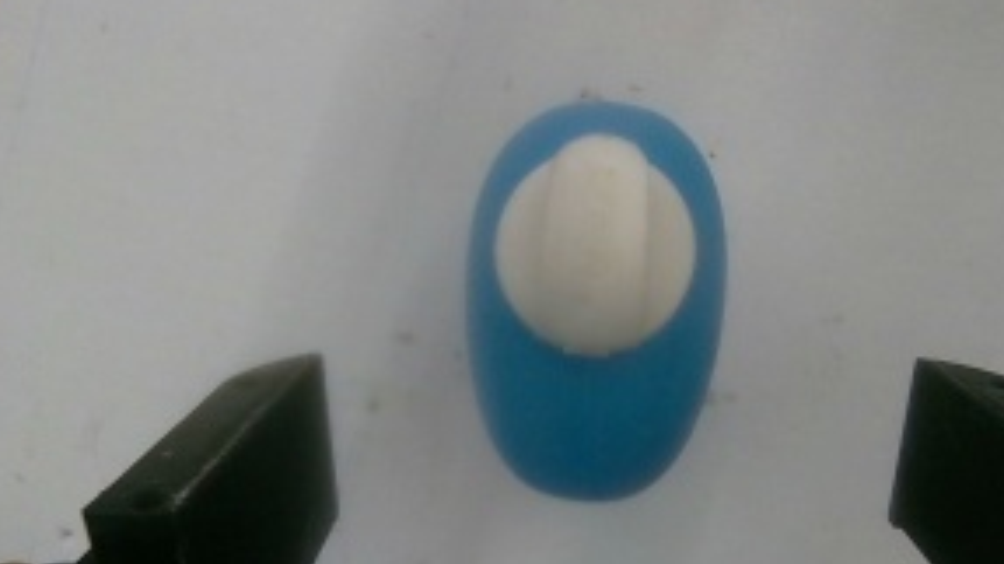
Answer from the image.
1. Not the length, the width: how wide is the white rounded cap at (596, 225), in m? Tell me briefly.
The physical width of the white rounded cap at (596, 225) comes out to 0.032 m.
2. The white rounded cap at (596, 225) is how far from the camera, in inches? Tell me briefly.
The white rounded cap at (596, 225) lies at roughly 4.6 in from the camera.
